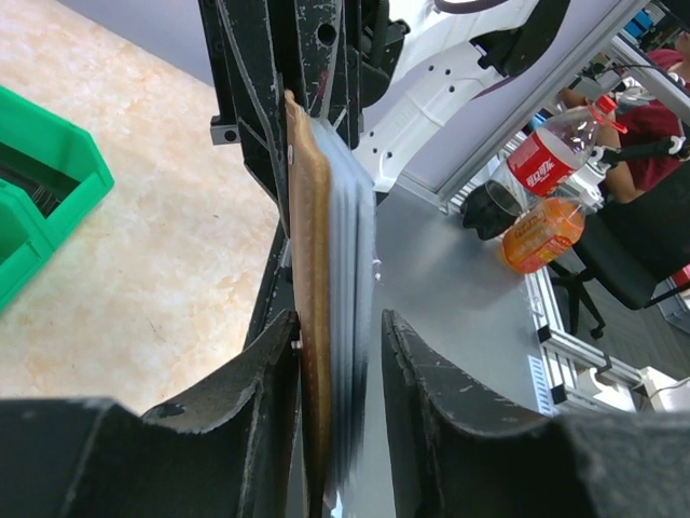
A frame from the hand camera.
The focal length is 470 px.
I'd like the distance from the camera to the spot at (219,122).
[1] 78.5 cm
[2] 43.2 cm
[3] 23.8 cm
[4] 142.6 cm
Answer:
[3] 23.8 cm
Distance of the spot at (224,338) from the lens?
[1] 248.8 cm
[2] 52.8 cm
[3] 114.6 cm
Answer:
[2] 52.8 cm
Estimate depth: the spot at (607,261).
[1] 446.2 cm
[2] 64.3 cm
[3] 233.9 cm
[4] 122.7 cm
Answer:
[3] 233.9 cm
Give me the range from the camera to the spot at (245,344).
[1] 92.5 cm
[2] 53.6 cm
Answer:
[2] 53.6 cm
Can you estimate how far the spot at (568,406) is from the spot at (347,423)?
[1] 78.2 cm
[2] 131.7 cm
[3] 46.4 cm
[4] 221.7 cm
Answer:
[1] 78.2 cm
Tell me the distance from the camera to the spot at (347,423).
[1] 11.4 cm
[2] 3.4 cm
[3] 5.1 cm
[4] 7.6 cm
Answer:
[1] 11.4 cm
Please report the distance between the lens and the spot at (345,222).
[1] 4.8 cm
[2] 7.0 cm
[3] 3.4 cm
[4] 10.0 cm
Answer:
[4] 10.0 cm
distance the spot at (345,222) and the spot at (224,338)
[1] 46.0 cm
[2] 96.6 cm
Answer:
[1] 46.0 cm
